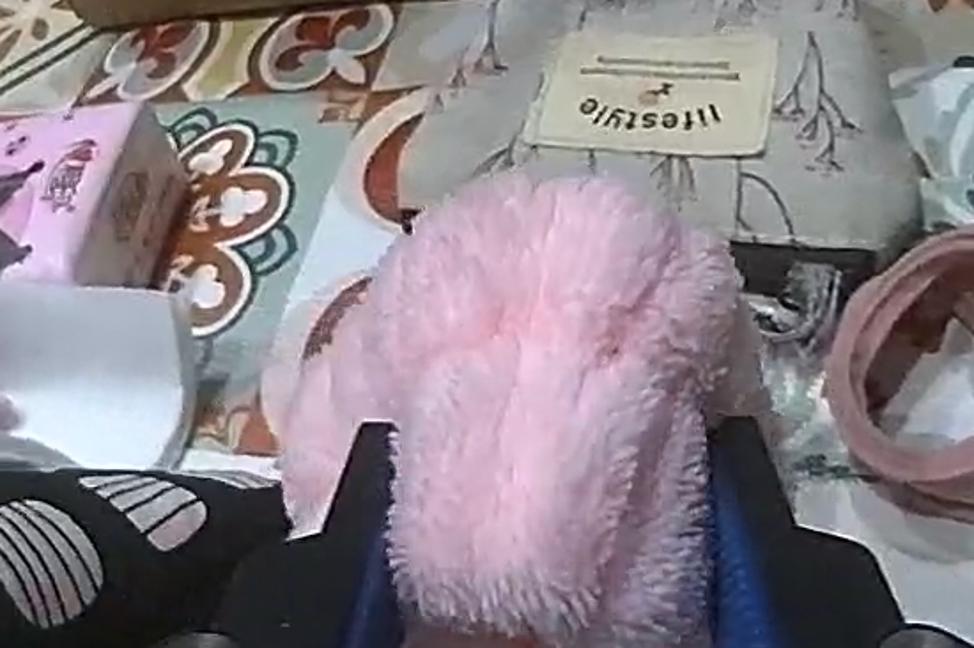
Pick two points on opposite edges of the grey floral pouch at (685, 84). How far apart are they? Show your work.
Physical size ≈ 8.8 cm
Edges: (479, 32), (903, 140)
Size in pixels = sqrt((903 - 479)^2 + (140 - 32)^2) = 438 px
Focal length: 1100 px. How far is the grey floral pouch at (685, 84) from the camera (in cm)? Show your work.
Depth = focal length * physical size / size in pixels = 1100 * 8.8 / 438 = 22.1 cm
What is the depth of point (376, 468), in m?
0.103
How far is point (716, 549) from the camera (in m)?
0.097
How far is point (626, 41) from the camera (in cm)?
22.2
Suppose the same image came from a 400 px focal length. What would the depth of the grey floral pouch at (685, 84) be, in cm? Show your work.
Depth = focal length * physical size / size in pixels = 400 * 8.8 / 438 = 8.0 cm
